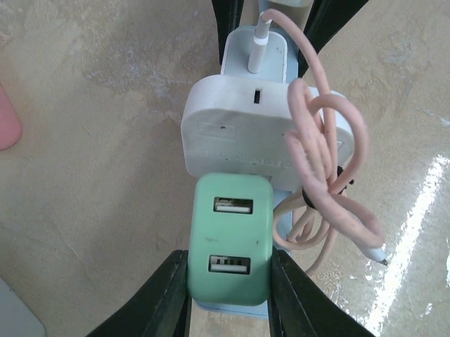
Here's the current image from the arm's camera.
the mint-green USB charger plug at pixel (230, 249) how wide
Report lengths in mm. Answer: Approximately 25 mm
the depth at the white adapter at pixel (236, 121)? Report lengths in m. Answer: Approximately 0.092 m
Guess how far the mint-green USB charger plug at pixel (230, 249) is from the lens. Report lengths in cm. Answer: Approximately 8.3 cm
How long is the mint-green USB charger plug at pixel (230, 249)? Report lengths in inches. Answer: Approximately 1.6 in
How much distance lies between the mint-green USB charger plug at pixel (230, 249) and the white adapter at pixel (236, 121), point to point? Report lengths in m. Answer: Approximately 0.042 m
